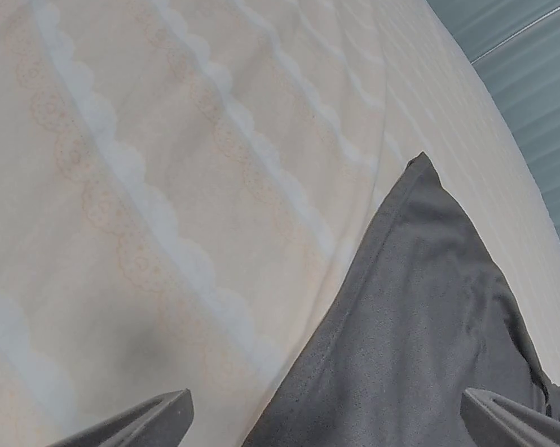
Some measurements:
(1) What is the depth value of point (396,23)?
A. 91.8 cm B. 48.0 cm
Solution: B.
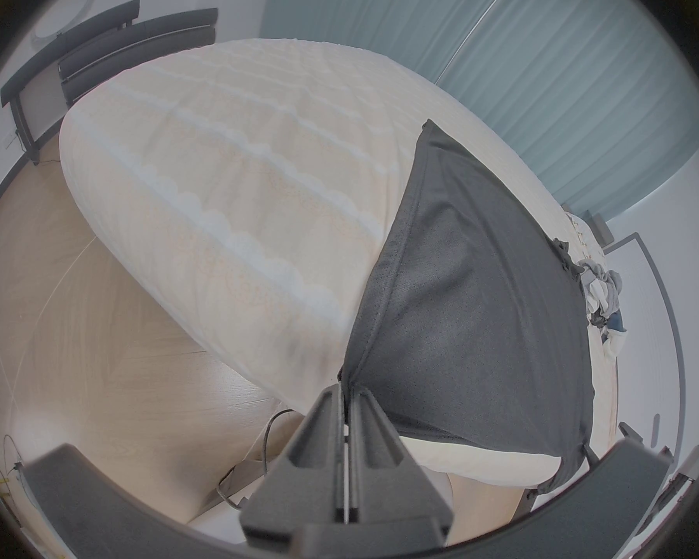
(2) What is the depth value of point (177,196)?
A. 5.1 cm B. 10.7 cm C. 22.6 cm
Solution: B.
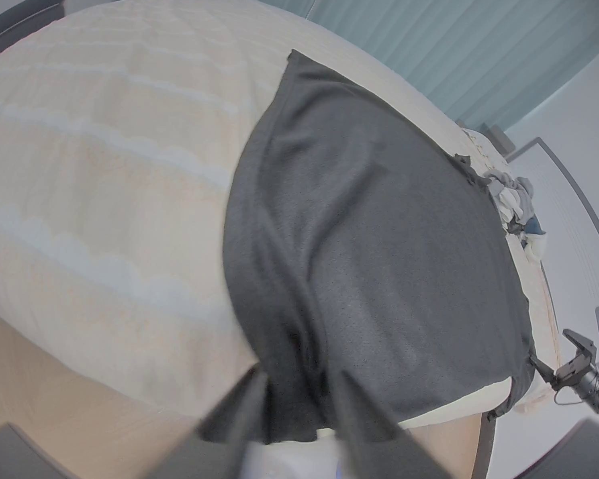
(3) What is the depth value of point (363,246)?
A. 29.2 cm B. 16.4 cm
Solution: B.
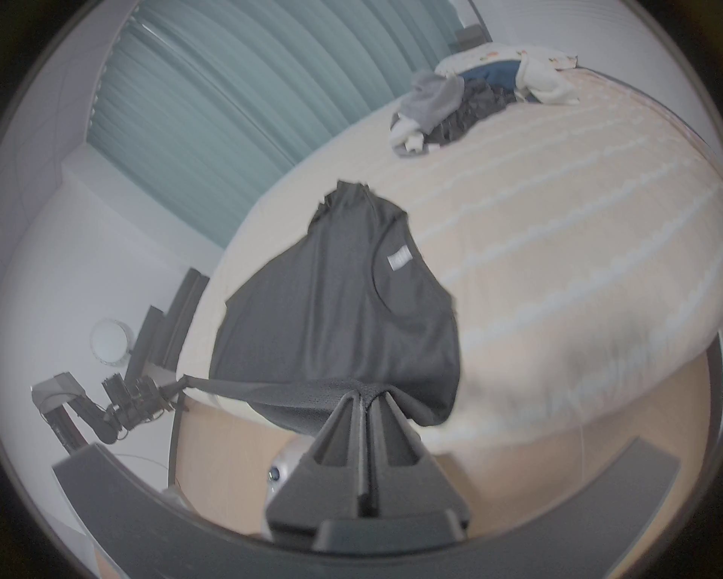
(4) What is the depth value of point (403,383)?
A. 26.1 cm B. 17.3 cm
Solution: B.
